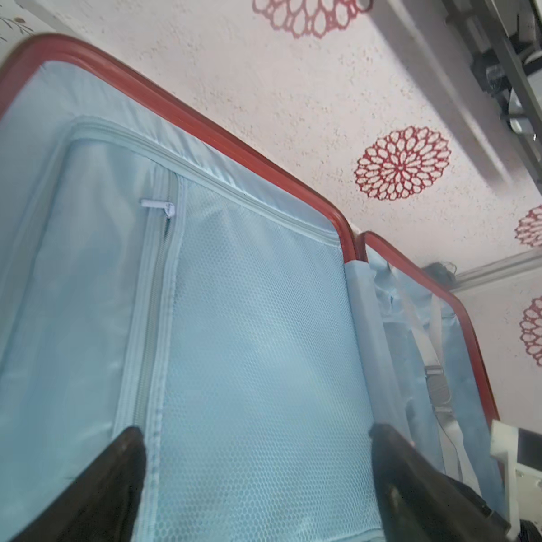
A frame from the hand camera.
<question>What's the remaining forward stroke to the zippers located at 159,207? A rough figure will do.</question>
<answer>Estimated 7 in.</answer>
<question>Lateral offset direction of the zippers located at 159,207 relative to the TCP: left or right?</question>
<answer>Left for the zippers located at 159,207.</answer>
